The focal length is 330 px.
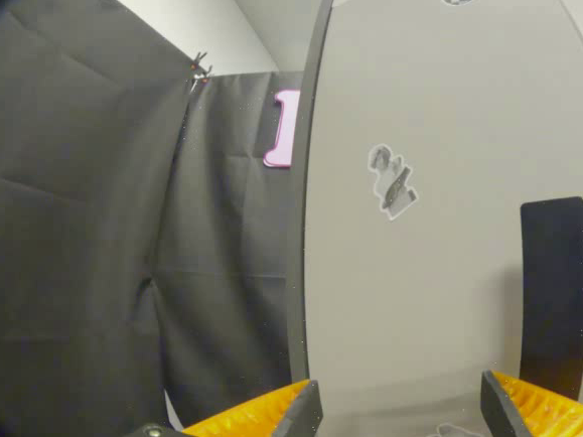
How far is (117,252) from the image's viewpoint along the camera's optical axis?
0.860 metres

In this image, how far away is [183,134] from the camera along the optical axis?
45.14 inches

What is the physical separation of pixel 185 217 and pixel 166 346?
46.2 cm

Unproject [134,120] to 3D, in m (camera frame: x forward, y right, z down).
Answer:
(0.974, -0.567, -0.364)

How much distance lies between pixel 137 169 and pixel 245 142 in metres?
0.388

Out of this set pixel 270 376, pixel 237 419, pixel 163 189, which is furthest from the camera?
pixel 163 189

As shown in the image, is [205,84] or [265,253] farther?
[205,84]

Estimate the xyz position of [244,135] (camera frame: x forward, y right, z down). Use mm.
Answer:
(1100, -179, -324)

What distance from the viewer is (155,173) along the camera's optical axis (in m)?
1.049

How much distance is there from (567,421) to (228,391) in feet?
3.229

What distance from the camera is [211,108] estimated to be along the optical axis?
118.8cm

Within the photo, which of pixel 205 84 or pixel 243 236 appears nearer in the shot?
pixel 243 236

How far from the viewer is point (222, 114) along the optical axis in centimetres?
116.4

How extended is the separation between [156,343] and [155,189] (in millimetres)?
555

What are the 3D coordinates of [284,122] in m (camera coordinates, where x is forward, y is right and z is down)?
(1.073, -0.039, -0.372)

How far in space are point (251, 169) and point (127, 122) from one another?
48.3 centimetres

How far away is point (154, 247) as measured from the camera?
99.5 centimetres

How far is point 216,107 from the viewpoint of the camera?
1.186 metres

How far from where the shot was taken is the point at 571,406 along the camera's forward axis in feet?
0.205

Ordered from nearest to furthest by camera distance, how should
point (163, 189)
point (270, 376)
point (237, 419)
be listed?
point (237, 419) < point (270, 376) < point (163, 189)

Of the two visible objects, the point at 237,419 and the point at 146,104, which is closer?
the point at 237,419

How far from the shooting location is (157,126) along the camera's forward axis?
107.9 centimetres

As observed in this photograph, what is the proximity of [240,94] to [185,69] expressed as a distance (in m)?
0.338
